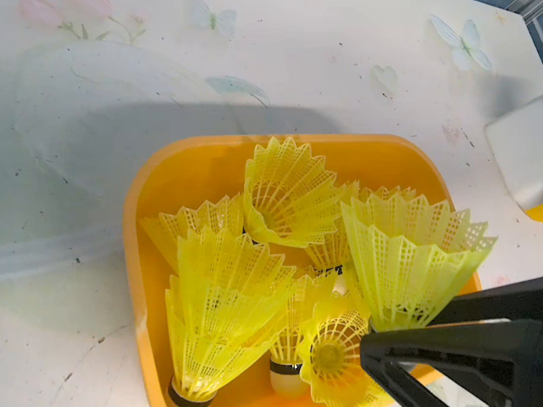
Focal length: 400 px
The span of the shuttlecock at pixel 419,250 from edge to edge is 7 cm.
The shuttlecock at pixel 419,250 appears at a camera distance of 18 cm.
